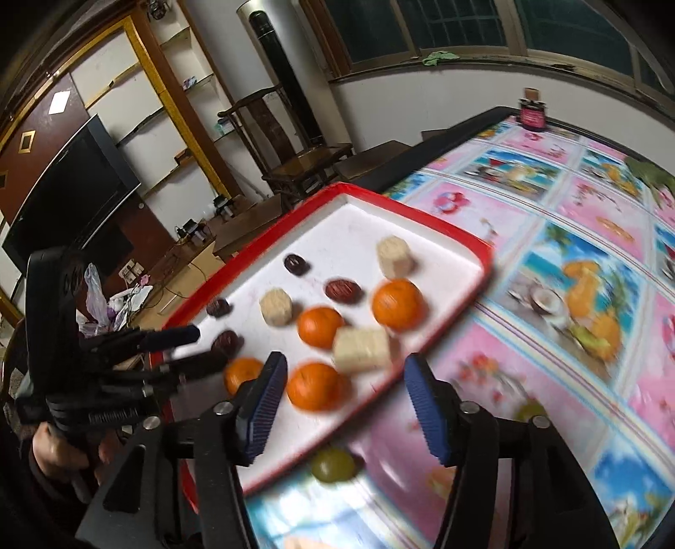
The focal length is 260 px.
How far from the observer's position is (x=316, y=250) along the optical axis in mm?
272

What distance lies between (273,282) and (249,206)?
1.628 meters

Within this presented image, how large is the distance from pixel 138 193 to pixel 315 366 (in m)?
2.026

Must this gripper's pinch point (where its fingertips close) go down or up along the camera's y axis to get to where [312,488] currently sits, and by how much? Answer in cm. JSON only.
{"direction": "down", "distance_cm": 9.4}

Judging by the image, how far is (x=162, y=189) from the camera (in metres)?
1.439

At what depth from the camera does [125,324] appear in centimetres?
126.6

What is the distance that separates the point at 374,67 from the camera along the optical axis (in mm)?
1240

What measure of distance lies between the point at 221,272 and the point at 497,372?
276 millimetres

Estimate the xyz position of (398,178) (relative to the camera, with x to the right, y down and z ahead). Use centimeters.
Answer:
(7.6, -15.8, 33.6)

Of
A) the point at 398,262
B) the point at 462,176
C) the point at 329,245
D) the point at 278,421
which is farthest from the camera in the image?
the point at 462,176

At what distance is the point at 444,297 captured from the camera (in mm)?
193

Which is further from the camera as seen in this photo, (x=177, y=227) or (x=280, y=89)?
(x=177, y=227)

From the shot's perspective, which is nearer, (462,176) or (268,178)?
(462,176)

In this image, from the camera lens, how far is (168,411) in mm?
181

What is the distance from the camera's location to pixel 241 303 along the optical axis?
26.0cm

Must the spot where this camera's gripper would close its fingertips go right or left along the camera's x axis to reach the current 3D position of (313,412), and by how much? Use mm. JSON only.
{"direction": "left", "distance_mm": 21}

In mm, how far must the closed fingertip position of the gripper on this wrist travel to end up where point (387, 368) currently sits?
53

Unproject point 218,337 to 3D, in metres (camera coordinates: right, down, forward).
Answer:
(-0.114, 0.043, 0.214)

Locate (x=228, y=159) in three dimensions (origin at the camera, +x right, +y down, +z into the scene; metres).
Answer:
(-0.866, -0.974, 1.611)

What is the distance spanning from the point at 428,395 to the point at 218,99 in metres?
2.108

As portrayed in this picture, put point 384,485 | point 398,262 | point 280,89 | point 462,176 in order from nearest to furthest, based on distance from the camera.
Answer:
point 384,485, point 398,262, point 462,176, point 280,89

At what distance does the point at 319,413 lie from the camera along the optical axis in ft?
0.497

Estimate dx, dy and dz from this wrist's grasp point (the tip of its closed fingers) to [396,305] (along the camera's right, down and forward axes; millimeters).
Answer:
(33, -26, 40)

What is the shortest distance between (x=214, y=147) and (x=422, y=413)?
1.981 metres

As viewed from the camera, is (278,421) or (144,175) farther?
(144,175)

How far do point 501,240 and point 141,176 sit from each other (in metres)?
2.081

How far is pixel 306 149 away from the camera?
153.8 centimetres
